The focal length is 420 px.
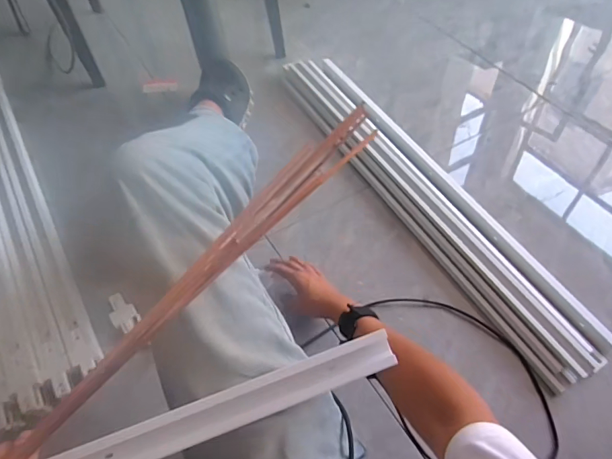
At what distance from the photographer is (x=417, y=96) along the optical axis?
3.376ft

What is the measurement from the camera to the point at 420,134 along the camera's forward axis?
943 mm

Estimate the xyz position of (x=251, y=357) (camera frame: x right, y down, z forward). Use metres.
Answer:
(-0.048, 0.119, 0.388)

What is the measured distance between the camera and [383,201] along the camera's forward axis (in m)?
0.82

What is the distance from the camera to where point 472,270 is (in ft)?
2.21

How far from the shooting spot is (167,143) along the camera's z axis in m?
0.46

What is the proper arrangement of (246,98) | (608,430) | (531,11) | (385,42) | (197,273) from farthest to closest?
(531,11), (385,42), (246,98), (608,430), (197,273)

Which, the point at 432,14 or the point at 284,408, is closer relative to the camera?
the point at 284,408

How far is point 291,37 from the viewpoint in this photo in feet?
4.00

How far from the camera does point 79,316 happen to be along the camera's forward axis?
0.69 meters

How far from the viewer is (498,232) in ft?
2.35

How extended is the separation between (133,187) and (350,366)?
25.7 centimetres

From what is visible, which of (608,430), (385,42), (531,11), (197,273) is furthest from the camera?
(531,11)

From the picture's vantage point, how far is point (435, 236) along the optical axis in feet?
2.40

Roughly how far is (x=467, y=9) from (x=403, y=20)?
231 millimetres

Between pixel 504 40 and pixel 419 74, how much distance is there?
0.41m

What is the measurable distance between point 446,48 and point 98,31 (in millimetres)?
984

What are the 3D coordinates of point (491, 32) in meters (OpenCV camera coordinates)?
(0.588, -0.620, 1.282)

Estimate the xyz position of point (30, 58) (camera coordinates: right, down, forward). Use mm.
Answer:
(-702, -438, 1226)

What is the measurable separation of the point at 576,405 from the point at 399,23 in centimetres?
115.3

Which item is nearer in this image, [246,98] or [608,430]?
[608,430]

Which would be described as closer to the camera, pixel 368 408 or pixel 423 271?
pixel 368 408

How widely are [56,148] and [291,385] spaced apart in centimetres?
85.0
